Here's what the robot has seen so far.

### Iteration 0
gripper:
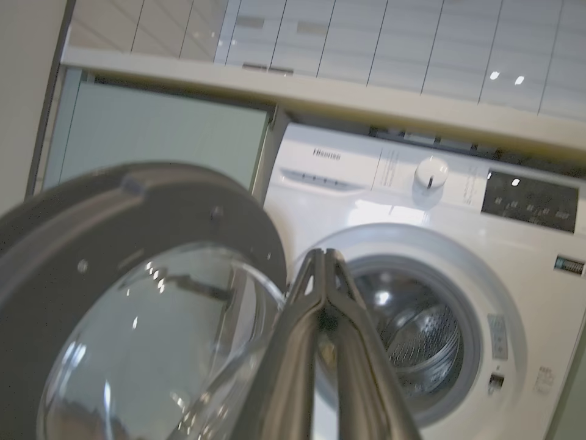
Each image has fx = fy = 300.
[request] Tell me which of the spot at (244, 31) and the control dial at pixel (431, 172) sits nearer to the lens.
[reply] the control dial at pixel (431, 172)

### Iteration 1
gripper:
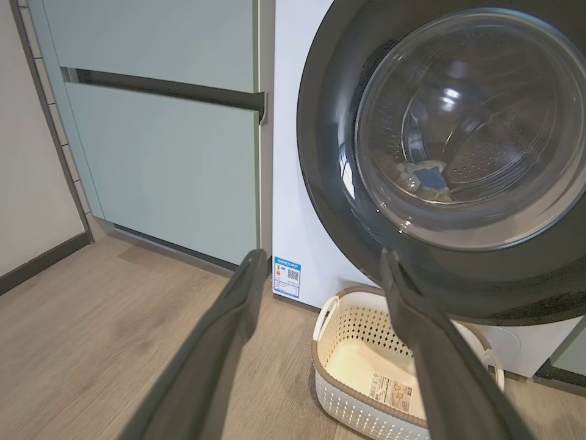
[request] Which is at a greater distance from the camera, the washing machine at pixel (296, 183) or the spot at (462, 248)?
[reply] the washing machine at pixel (296, 183)
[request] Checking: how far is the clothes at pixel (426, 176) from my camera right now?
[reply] 18.2 inches
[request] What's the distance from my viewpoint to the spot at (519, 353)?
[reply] 20.9 inches
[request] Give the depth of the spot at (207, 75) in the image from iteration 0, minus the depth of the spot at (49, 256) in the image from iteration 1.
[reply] -13.3 inches

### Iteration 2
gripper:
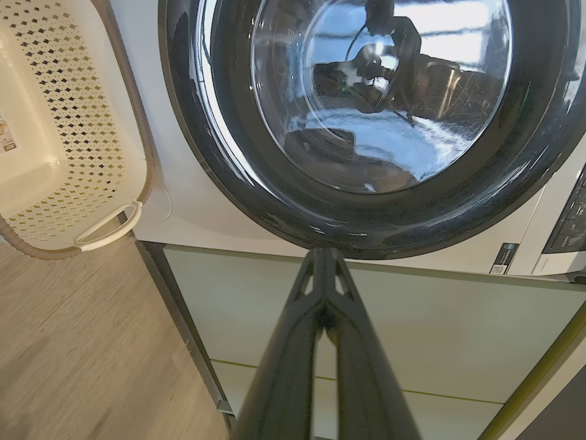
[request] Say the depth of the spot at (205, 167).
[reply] 16.2 inches
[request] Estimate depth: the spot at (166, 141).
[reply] 18.2 inches

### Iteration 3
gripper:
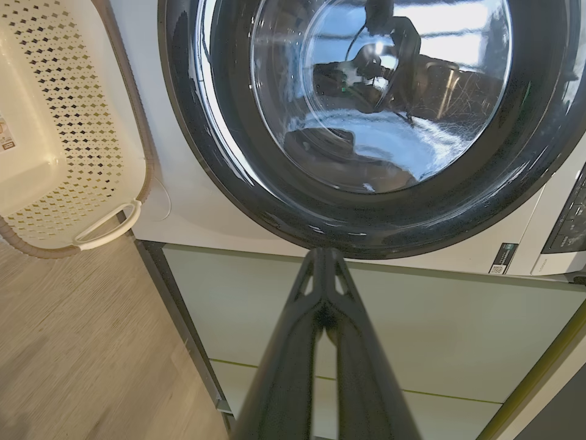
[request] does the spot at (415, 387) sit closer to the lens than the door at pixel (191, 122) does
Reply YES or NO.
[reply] NO
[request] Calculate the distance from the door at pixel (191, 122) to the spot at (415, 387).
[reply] 29.1 inches
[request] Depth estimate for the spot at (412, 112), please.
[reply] 14.1 inches
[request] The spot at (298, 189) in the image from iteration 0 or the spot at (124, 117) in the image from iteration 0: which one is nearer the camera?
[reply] the spot at (298, 189) in the image from iteration 0
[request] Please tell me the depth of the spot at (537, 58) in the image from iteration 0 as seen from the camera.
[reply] 29.7 inches
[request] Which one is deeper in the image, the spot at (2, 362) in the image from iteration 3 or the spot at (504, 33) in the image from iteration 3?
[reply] the spot at (2, 362) in the image from iteration 3
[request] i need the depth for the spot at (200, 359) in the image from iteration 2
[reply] 36.1 inches
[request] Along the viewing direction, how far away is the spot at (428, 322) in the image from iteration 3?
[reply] 21.5 inches
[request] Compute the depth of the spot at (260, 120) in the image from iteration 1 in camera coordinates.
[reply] 21.0 inches
